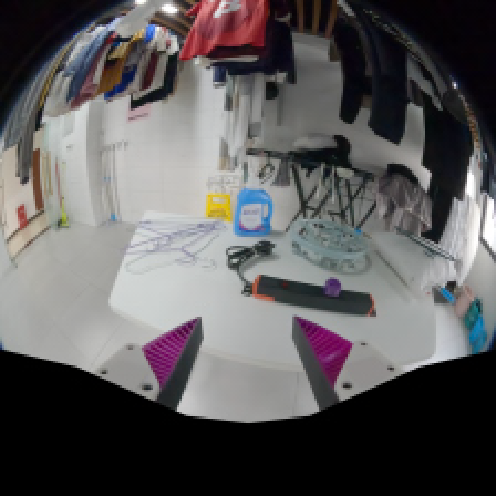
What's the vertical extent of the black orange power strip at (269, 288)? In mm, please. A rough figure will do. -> 43 mm.
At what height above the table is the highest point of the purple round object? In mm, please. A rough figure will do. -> 77 mm.
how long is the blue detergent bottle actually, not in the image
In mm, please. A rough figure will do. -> 237 mm.
